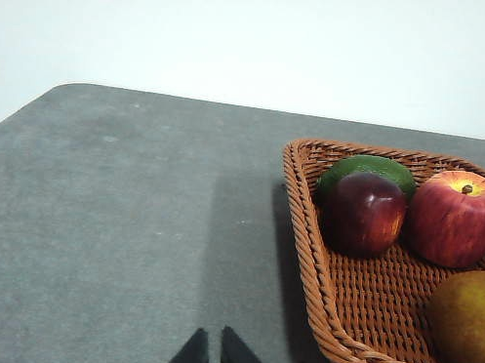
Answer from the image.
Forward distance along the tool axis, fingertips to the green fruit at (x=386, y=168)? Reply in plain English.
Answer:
Approx. 277 millimeters.
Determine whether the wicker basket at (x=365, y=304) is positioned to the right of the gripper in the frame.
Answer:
yes
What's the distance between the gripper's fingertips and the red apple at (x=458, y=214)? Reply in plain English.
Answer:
269 millimeters away.
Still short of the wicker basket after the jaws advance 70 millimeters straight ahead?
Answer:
yes
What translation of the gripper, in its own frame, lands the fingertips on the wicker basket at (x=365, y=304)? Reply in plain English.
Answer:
The gripper should go 103 millimeters to the right, 82 millimeters down and 167 millimeters forward.
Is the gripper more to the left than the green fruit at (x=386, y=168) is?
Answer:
yes
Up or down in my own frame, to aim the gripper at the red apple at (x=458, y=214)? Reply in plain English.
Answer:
For pointing at the red apple at (x=458, y=214), the required vertical shift in the tool frame is down.
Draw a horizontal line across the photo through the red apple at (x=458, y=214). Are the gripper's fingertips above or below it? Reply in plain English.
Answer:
The gripper's fingertips appear below the red apple at (x=458, y=214) in the photo.
